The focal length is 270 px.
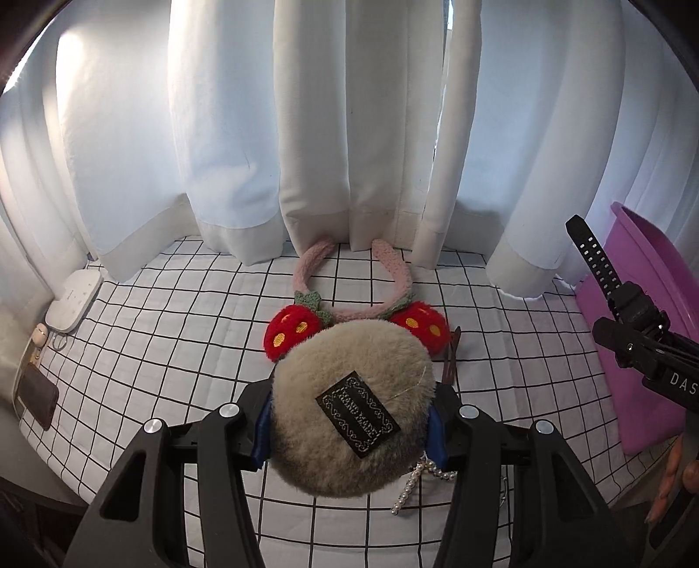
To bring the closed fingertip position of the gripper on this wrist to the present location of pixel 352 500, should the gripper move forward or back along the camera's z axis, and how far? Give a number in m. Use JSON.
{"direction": "forward", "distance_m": 0.057}

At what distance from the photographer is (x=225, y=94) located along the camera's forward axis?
194 millimetres

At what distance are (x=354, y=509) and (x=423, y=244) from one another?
0.323 metres

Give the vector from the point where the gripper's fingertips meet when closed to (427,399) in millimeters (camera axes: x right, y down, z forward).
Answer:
(27, 2, -45)

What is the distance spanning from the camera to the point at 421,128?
0.832 feet

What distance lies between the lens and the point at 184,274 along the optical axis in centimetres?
35.5

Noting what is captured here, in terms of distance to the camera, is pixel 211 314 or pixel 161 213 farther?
pixel 161 213

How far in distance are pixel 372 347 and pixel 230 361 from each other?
0.780 ft

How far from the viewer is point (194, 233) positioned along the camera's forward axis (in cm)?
42.2

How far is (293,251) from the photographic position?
1.305 ft

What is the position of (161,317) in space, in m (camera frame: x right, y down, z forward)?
(-0.259, 0.034, 0.303)

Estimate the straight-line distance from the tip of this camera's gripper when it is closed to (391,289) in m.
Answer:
0.232

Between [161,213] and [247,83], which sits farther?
[161,213]

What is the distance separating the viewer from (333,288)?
35.1 centimetres

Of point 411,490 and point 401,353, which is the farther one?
point 411,490

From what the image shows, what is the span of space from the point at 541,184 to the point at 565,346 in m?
0.232

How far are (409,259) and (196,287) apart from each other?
0.315m

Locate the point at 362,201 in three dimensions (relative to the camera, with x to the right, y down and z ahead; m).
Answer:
(0.016, -0.118, 0.336)

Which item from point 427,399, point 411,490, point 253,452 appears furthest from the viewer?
point 411,490

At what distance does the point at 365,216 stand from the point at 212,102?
244mm

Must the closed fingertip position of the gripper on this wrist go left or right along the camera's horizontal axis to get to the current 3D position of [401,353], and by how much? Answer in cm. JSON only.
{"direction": "right", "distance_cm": 1.8}

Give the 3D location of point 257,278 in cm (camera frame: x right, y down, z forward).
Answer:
(-12.8, -2.0, 35.6)

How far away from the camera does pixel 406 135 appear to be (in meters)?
0.266

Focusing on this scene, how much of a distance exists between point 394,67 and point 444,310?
11.66 inches

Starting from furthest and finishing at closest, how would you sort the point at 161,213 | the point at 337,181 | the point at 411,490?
the point at 161,213 > the point at 337,181 > the point at 411,490

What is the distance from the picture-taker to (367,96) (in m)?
0.227

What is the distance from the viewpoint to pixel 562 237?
0.255 meters
